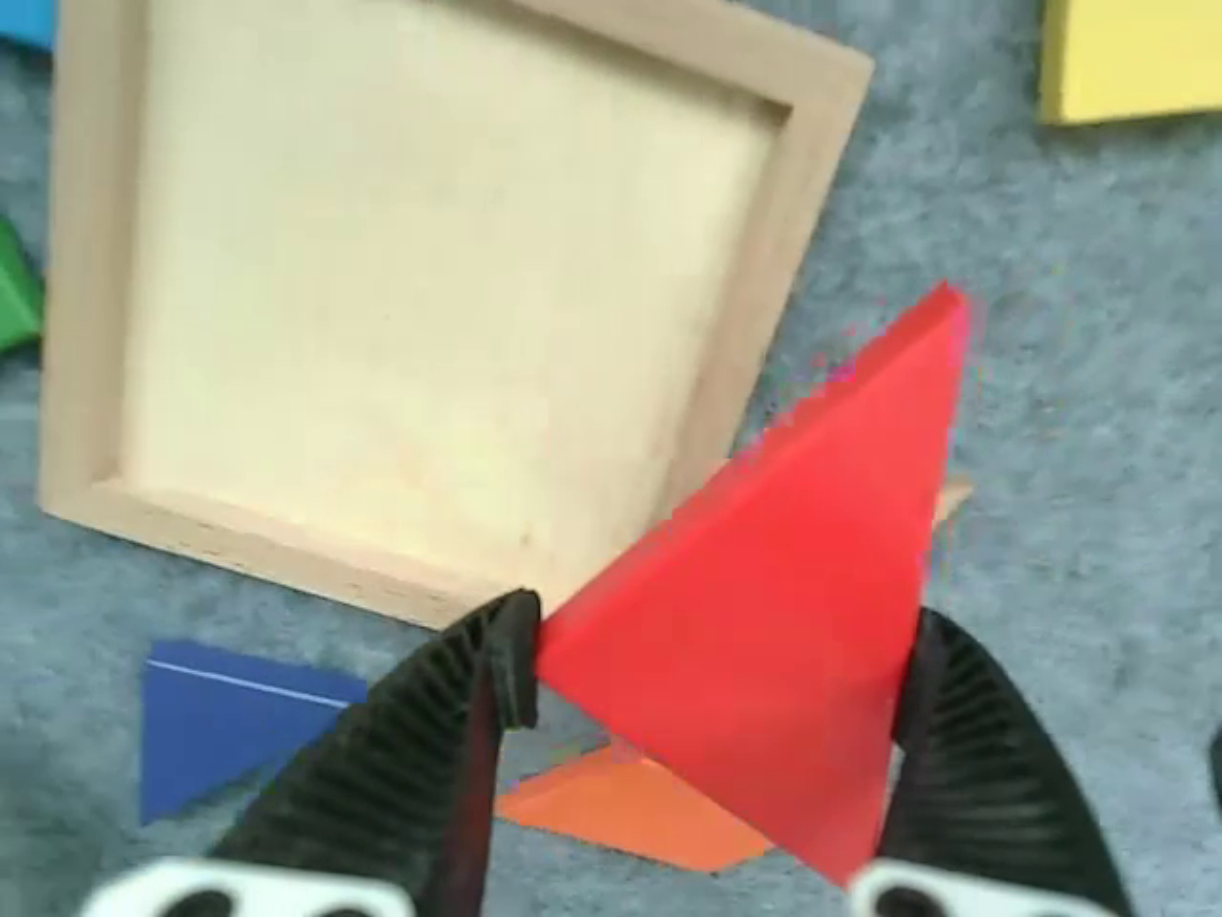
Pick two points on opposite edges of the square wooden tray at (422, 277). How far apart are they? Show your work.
Actual span ≈ 12.5 cm
Edge pixels: (51, 296), (778, 318)
Span in the image = sqrt((778 - 51)^2 + (318 - 296)^2) = 727 px
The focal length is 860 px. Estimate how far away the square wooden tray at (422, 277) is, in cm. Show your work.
Distance from the camera = focal length * actual span / span in the image = 860 * 12.5 / 727 = 14.8 cm
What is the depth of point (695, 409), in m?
0.153
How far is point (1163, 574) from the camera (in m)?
0.173
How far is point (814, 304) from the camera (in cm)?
15.5
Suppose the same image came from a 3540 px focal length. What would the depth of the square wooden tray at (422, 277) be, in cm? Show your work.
Distance from the camera = focal length * actual span / span in the image = 3540 * 12.5 / 727 = 60.9 cm
